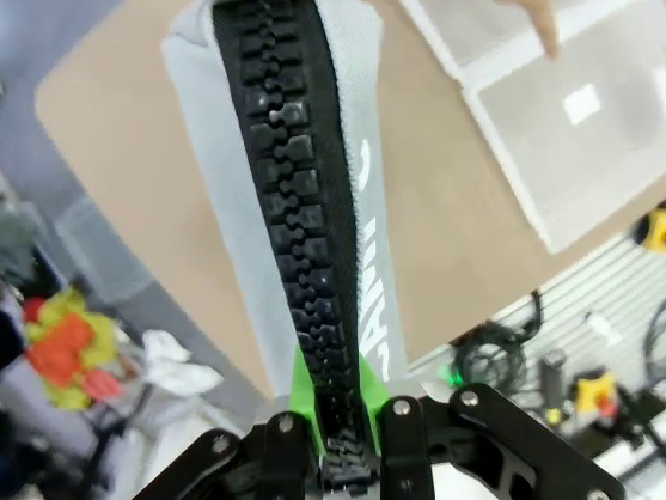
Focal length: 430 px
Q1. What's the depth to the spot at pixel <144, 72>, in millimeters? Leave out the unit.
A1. 434

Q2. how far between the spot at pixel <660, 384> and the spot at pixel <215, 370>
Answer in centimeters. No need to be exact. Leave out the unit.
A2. 155

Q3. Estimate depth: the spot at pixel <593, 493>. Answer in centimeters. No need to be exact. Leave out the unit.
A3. 7

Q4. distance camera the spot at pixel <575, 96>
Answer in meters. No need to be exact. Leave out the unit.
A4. 0.45

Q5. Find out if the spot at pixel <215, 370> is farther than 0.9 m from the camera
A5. yes

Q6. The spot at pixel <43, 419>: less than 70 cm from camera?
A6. no

